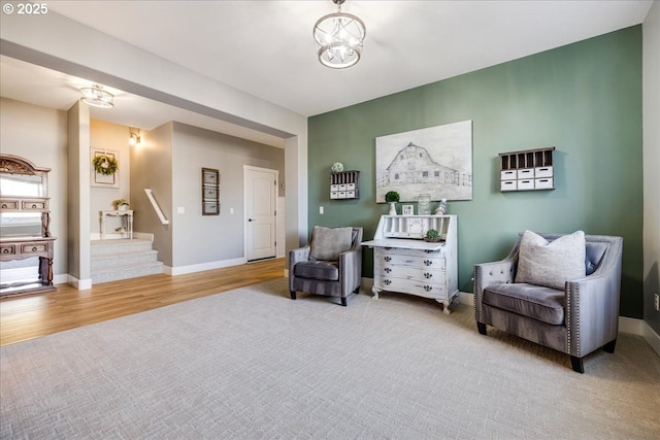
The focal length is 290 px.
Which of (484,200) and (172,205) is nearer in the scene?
(484,200)

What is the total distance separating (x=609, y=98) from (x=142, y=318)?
481cm

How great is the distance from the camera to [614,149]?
259 centimetres

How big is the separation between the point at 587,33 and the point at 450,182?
1729mm

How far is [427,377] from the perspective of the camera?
6.09 feet

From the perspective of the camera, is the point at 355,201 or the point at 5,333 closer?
the point at 5,333

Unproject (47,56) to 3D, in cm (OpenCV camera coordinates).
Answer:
(-218, -127, 227)

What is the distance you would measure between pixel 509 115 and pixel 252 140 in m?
4.87

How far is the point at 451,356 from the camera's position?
2141 millimetres

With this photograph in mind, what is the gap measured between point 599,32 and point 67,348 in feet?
16.9

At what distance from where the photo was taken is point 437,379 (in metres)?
1.83

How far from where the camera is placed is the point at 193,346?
230 centimetres

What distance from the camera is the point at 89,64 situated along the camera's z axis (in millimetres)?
2467

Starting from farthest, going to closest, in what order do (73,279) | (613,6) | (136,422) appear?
(73,279), (613,6), (136,422)

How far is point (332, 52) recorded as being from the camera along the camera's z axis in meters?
2.27

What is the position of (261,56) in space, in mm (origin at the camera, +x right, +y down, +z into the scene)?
(-687, -1644, 2947)

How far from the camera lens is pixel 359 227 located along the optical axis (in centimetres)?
415

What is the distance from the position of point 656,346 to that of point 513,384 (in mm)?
1381

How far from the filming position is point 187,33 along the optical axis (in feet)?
8.46

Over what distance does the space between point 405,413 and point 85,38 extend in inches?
142

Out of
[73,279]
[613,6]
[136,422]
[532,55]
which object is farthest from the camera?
[73,279]

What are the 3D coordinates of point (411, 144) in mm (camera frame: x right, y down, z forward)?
(1039, -954, 3727)

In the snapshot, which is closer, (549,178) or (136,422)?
(136,422)
